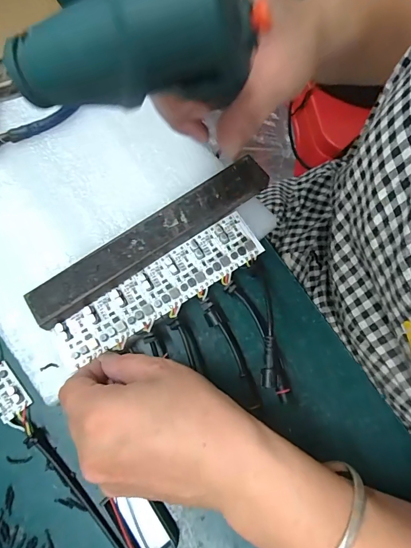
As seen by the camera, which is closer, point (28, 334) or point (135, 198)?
point (28, 334)

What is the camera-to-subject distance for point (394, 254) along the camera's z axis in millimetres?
200

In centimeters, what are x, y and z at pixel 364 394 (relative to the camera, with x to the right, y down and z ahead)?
(12.2, 9.2, 28.2)

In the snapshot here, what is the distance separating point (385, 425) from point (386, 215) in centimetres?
16.2

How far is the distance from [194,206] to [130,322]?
0.336 feet

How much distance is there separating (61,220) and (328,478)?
0.259 m

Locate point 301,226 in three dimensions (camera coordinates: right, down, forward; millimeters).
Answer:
(103, -51, 392)

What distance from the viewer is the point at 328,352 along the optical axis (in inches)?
11.33

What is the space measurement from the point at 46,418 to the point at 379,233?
263mm

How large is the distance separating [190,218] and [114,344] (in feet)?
0.367

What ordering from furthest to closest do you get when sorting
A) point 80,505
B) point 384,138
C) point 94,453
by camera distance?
point 80,505, point 384,138, point 94,453

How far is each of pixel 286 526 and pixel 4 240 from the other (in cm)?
27.4

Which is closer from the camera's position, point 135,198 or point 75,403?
point 75,403

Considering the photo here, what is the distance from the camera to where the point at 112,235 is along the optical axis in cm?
29.8

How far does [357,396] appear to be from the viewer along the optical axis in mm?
282

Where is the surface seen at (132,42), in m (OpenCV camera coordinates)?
(-0.025, -0.080, 0.125)

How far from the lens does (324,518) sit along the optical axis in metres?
0.173

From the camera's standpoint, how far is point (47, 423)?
273 mm

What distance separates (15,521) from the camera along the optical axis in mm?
254

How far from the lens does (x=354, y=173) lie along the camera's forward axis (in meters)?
0.236

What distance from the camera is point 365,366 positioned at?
271 millimetres

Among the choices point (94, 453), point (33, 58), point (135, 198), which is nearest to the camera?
point (33, 58)

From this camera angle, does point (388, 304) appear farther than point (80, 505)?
No
